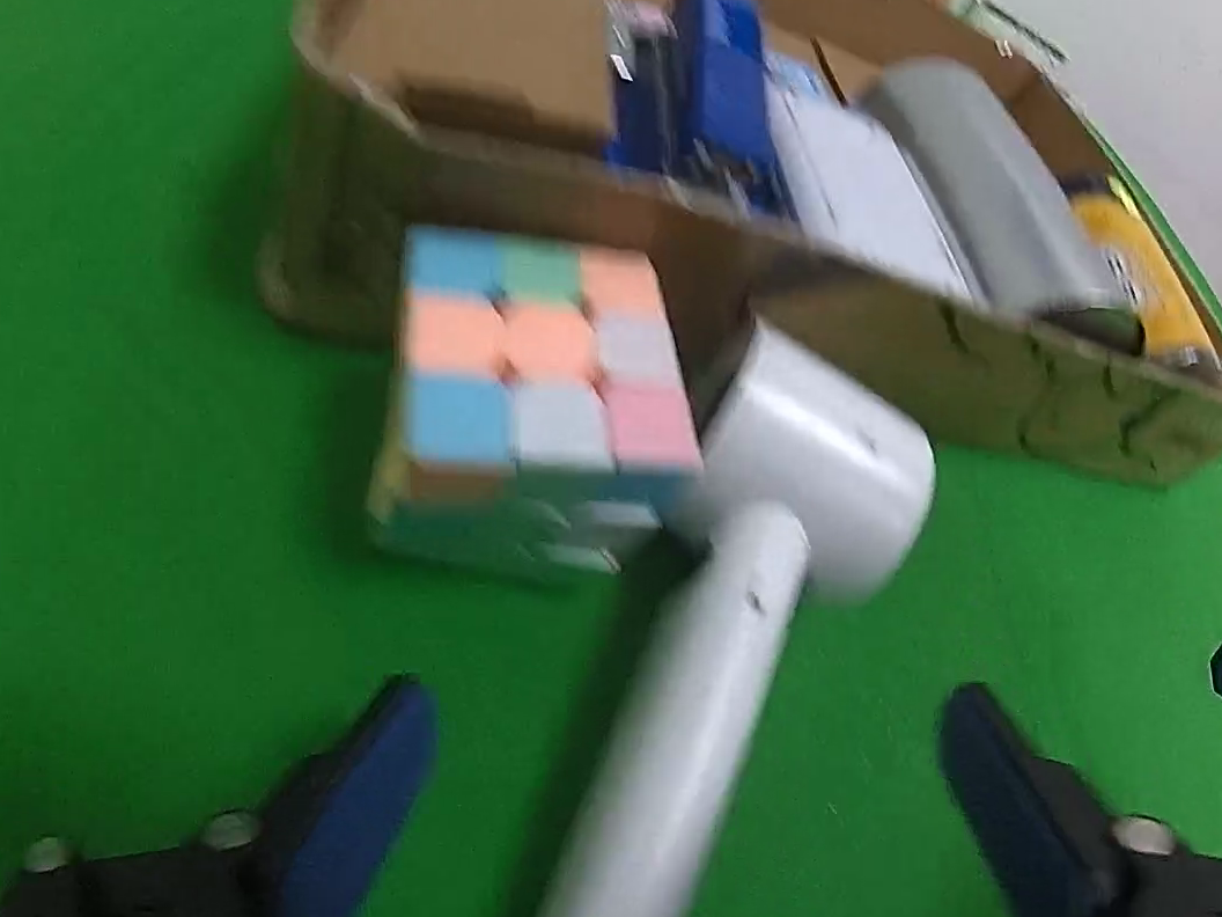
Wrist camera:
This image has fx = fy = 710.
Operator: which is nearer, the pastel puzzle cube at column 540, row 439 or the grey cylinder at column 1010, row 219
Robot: The pastel puzzle cube is in front.
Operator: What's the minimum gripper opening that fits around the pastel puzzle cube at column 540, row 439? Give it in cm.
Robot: It measures about 5.7 centimetres.
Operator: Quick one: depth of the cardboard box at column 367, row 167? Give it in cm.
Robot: Maybe 13.0 centimetres.
